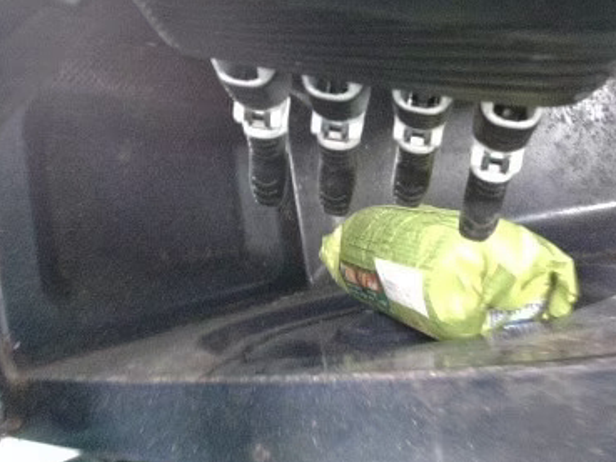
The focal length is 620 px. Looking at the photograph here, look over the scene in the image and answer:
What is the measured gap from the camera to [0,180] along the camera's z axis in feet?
0.996

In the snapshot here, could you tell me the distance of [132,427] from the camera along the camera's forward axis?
23.7cm

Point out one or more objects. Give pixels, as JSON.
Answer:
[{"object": "green plastic-wrapped biscuit packet", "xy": [456, 277]}]

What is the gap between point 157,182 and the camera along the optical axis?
40.1cm

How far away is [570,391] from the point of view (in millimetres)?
148

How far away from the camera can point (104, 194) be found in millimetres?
364

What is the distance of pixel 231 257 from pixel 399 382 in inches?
11.08

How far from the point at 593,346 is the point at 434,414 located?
48 millimetres

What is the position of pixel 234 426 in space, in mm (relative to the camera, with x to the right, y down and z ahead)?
(-26, 67, 208)

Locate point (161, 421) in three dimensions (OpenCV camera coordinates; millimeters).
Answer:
(-56, 71, 227)

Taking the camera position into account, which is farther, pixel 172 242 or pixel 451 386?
pixel 172 242

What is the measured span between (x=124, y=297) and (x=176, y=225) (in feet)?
0.225

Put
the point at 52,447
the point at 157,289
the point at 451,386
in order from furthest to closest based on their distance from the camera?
the point at 157,289, the point at 52,447, the point at 451,386

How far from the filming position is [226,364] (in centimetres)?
23.1

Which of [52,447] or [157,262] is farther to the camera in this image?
[157,262]

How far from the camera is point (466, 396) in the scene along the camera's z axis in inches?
6.40

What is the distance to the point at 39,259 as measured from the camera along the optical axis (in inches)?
12.41

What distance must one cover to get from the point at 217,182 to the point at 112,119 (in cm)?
9.6
